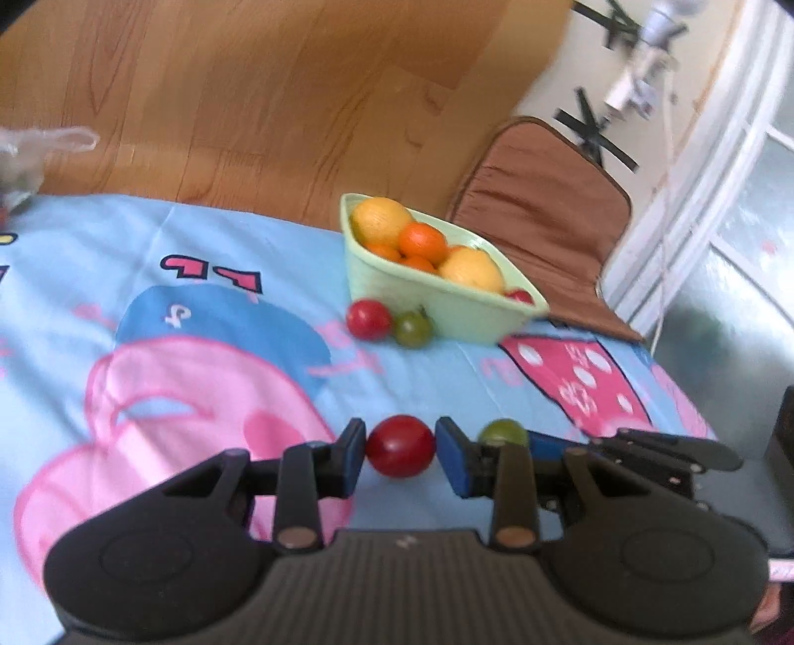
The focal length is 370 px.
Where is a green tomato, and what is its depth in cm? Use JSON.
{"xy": [412, 330], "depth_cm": 24.8}
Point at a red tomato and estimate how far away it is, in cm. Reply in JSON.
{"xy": [401, 446], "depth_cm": 14.8}
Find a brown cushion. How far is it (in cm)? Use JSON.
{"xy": [555, 214], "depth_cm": 51.3}
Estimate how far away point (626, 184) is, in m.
0.543
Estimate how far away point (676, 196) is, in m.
0.544
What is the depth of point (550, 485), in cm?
9.4
